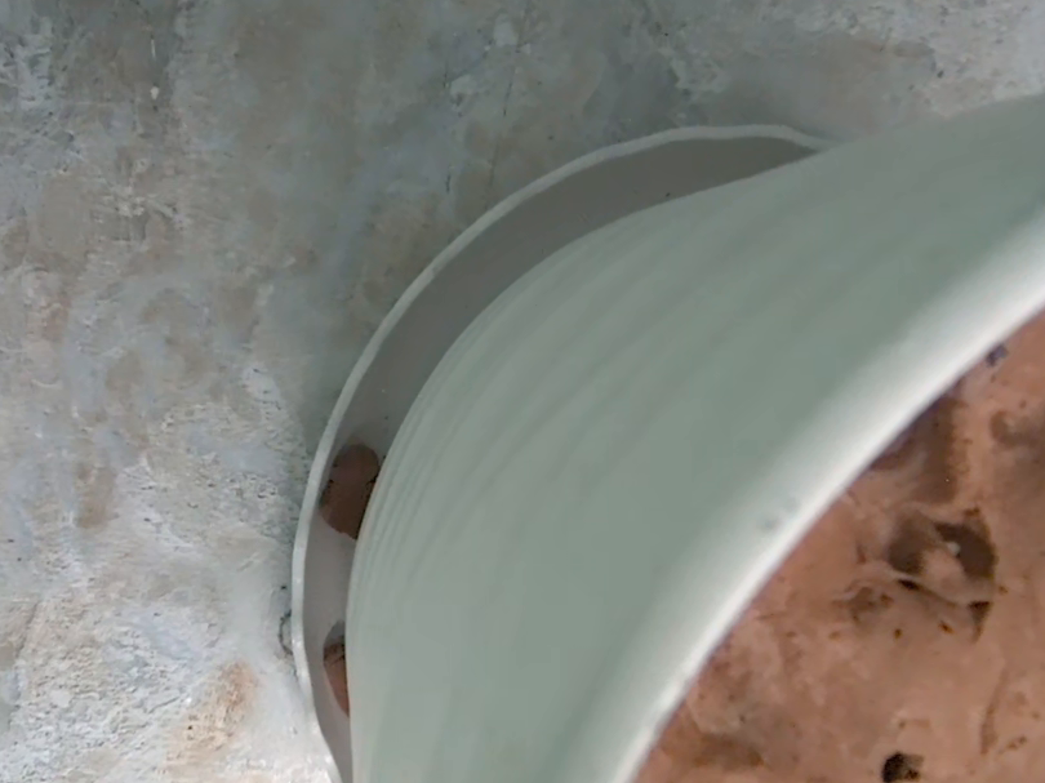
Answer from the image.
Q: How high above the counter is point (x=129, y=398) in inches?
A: about 0.0 inches
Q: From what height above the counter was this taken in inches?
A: about 8.8 inches
